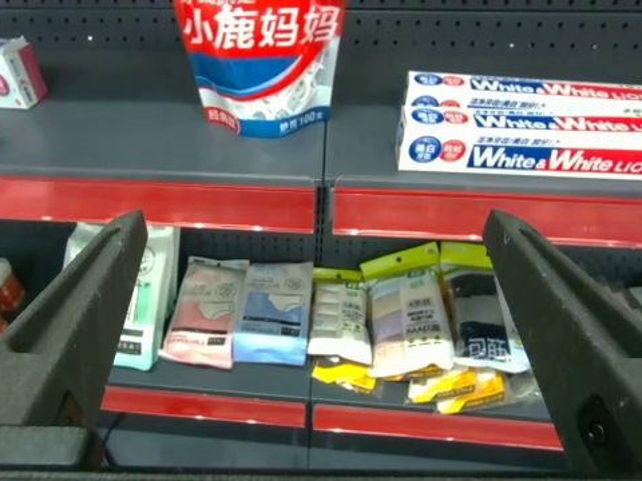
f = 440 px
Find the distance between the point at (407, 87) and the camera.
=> By my estimate, the point at (407, 87) is 41.9 cm from the camera.
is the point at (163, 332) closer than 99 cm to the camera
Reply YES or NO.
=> YES
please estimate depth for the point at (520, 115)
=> From where the picture was taken, the point at (520, 115) is about 37.3 cm away.
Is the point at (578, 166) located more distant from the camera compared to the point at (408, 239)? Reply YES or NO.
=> NO
